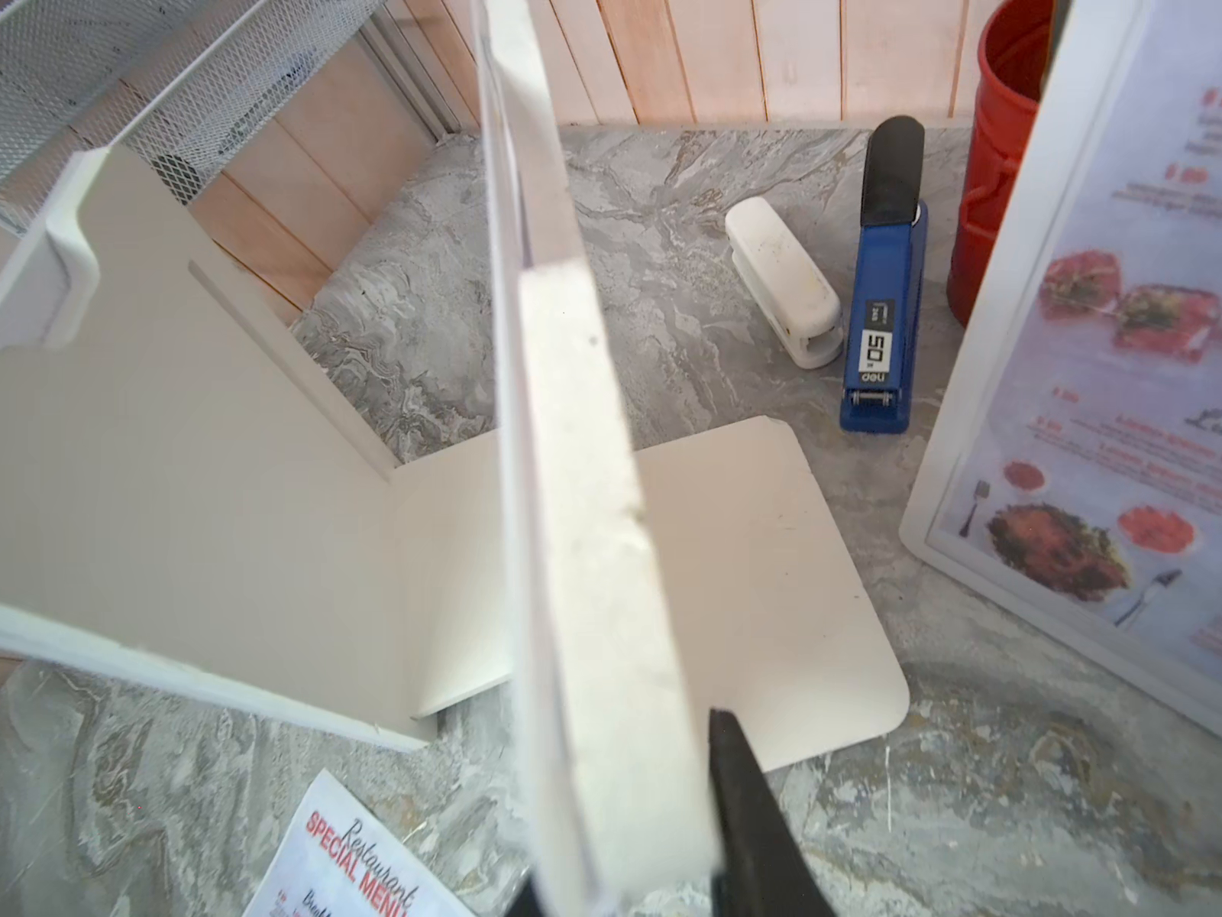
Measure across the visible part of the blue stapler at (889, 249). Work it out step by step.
Real span ≈ 15.6 cm
Edge pixels: (873, 432), (902, 116)
Span in pixels = sqrt((902 - 873)^2 + (432 - 116)^2) = 317 px
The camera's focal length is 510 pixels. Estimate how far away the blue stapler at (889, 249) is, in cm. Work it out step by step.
Depth = focal length * real span / span in pixels = 510 * 15.6 / 317 = 25.1 cm
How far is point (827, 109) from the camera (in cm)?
40.3
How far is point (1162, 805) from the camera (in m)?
0.172
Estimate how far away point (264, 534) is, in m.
0.199
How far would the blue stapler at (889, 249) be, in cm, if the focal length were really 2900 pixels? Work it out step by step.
Depth = focal length * real span / span in pixels = 2900 * 15.6 / 317 = 142.7 cm
